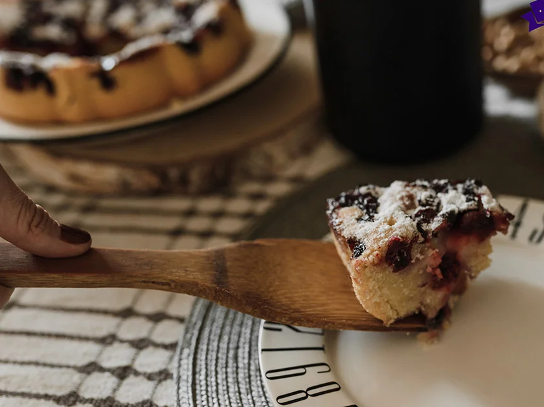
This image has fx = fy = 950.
the slice of blueberry cake at (414, 243)–the spot at (50, 1) distance	49.5 cm
the slice of blueberry cake camera distance	51.6 cm
measured distance the wooden cake stand at (195, 141) to the bowl of nuts at (543, 49)	28.5 cm
the wooden cake stand distance to camera	72.9 cm
range the spot at (223, 330) to the spot at (478, 248)	15.9 cm
